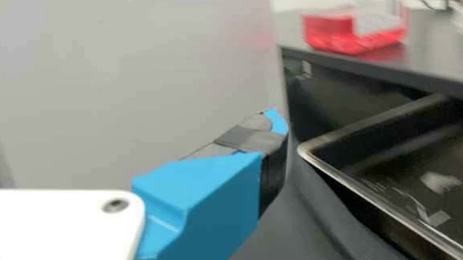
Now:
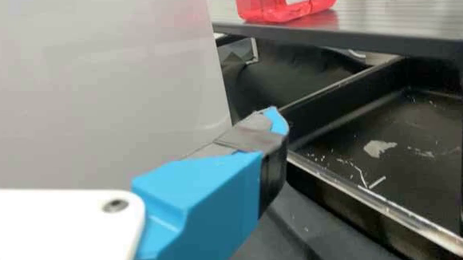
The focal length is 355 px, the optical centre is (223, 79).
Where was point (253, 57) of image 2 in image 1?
[304, 72]
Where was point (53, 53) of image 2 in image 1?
[141, 71]
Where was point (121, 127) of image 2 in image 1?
[191, 141]
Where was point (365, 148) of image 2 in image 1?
[425, 182]
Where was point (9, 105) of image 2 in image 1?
[103, 115]
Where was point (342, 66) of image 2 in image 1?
[400, 92]
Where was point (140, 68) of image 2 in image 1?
[211, 87]
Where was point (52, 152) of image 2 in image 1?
[132, 159]
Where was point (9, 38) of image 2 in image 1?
[107, 57]
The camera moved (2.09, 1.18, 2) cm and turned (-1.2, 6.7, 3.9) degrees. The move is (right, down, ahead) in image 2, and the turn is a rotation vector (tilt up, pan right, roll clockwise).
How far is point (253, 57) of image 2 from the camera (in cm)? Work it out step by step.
Match in image 1: (304, 72)
Lens distortion: small
With the camera's turn undone = (304, 72) rotated by (1.2, -6.7, -3.9) degrees = (260, 61)
Parallax in x = 260 − 253 = 7 px, too small to triangulate
Depth ≈ 77.5 cm
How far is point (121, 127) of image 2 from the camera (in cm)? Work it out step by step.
Match in image 1: (191, 141)
Lens distortion: small
With the camera's turn undone = (191, 141) rotated by (1.2, -6.7, -3.9) degrees = (153, 138)
Parallax in x = 153 − 121 = 32 px
Pixels from centre = 153 − 223 = -70 px
Depth = (focal length × move right − pixels from centre × move ahead) ÷ parallax = (355 × 2.09 − (-70) × 2) ÷ 32 = (741.95 − (-140)) ÷ 32 = 881.95 ÷ 32 = 27.6 cm
